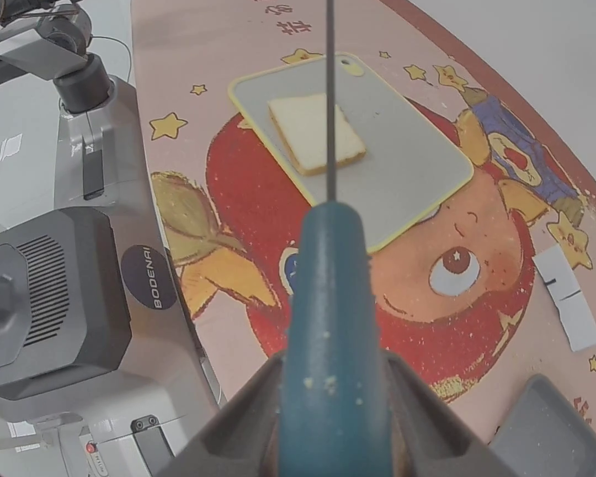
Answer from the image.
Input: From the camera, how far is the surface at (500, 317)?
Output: Somewhere near 8.8 in.
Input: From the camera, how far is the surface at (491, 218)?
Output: Somewhere near 10.5 in.
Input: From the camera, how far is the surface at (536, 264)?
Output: Somewhere near 9.6 in.
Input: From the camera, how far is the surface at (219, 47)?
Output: Somewhere near 13.7 in.
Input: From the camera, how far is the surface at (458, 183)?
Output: Somewhere near 10.9 in.
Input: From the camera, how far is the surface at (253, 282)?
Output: Somewhere near 8.9 in.
